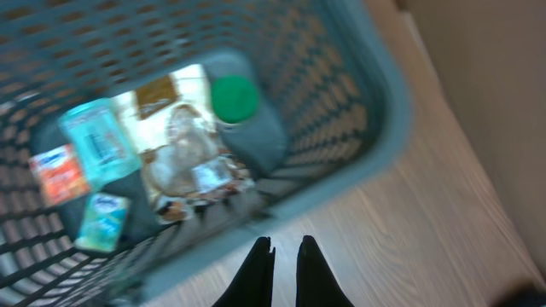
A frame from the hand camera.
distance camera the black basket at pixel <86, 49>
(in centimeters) approximately 32.5 cm
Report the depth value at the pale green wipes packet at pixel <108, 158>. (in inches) approximately 15.6 in
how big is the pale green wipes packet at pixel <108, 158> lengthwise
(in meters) approximately 0.122 m
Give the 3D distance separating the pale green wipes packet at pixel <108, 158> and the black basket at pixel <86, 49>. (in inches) approximately 5.9 in
